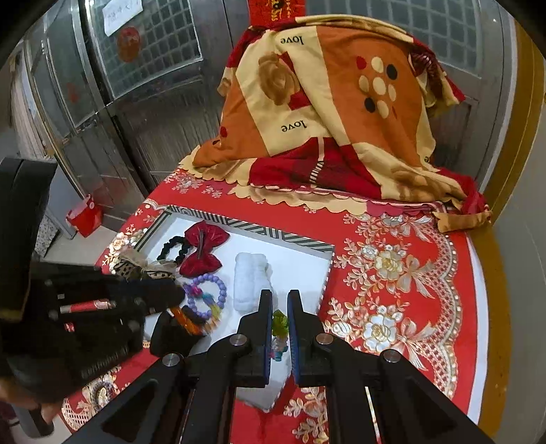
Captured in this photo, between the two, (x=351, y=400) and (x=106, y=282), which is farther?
(x=106, y=282)

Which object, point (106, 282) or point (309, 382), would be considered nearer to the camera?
point (309, 382)

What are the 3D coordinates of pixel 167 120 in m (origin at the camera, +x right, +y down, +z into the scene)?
(-0.464, -0.458, 0.804)

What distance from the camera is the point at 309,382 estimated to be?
0.062 metres

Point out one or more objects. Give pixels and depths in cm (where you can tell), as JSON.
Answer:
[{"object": "white fluffy scrunchie", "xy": [250, 281], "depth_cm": 26.4}, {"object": "purple bead bracelet", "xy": [217, 286]}]

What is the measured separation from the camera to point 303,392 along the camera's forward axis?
193mm

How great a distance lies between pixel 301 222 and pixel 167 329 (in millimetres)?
271

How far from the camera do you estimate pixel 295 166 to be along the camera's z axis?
1.451 ft

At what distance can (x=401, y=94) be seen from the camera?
36.0 cm

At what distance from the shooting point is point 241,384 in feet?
0.202

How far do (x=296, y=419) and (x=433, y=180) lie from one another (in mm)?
452

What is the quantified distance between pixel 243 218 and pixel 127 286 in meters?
0.285

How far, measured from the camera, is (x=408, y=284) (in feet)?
0.871

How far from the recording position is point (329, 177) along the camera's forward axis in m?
0.420

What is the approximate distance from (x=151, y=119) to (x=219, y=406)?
1096 millimetres

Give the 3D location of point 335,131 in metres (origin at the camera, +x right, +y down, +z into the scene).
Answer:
(0.127, -0.189, 0.408)

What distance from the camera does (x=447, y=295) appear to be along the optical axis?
23.7 cm
